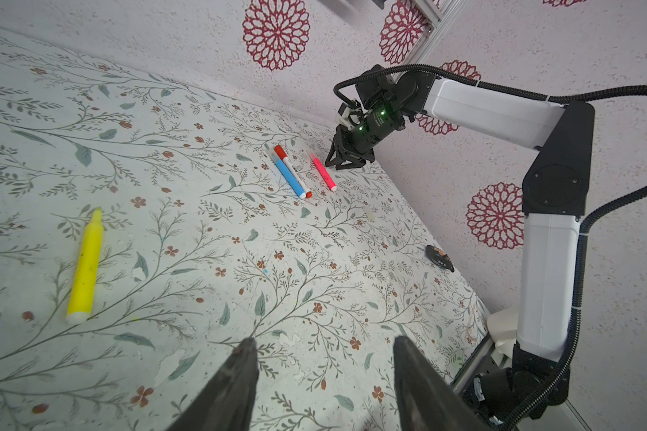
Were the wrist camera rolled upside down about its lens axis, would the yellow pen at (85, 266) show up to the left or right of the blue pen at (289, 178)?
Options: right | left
right
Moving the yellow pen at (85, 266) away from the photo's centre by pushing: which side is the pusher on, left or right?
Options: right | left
right
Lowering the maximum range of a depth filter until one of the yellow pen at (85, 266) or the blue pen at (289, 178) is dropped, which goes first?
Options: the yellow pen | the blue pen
the blue pen
